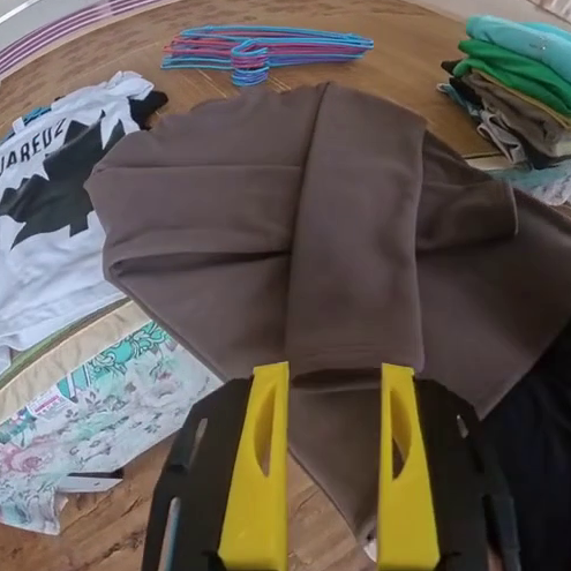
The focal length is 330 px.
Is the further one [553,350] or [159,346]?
[159,346]

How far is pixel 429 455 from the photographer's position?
70 millimetres

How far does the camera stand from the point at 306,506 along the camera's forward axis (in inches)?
26.49

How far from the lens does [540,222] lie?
337mm

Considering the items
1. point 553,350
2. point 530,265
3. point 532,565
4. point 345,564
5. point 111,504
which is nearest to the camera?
point 532,565

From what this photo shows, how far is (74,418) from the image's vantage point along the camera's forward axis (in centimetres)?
35.8

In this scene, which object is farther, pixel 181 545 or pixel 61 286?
pixel 61 286

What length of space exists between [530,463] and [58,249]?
1.847 ft

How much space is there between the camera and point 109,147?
508mm

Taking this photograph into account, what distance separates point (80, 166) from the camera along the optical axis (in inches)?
19.49

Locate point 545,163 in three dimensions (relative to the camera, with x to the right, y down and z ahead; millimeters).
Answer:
(472, -267, 486)

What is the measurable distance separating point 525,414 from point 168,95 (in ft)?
2.643

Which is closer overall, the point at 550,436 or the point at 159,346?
the point at 550,436

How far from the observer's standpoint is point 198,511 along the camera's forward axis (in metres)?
0.063

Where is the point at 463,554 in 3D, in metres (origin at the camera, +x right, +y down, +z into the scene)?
(0.035, 0.053, 0.044)

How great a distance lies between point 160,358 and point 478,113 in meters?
0.726

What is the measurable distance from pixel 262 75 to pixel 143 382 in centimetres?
61.2

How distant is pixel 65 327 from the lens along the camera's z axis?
337mm

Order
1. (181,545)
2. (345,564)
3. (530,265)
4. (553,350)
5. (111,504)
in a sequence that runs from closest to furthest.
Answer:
(181,545) < (553,350) < (530,265) < (345,564) < (111,504)

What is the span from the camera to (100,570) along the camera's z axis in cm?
58.8

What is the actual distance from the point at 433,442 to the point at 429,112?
0.685 meters

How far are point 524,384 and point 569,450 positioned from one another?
0.071 m

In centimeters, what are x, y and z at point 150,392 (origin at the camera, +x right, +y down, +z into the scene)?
(-19.6, 14.1, 43.0)
